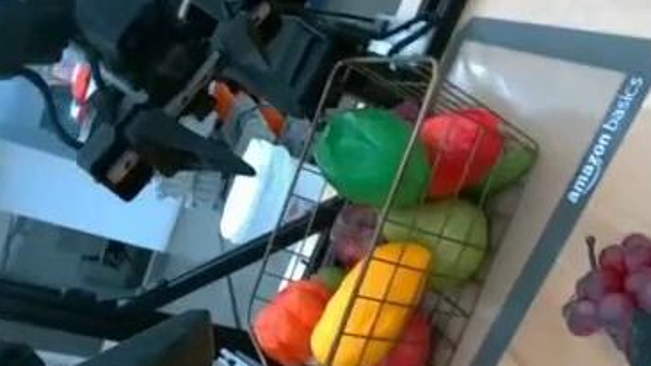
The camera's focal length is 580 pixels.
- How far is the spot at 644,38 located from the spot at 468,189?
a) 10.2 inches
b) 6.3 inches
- b)
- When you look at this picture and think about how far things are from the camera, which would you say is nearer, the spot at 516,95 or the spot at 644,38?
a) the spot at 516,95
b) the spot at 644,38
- b)
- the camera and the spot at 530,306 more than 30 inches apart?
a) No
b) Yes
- a)
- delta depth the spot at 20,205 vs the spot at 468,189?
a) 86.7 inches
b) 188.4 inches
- b)
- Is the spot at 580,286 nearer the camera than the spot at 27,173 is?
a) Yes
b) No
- a)
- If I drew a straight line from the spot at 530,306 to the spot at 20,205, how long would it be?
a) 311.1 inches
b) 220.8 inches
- b)
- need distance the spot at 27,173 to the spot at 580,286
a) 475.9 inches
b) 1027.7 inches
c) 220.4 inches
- c)
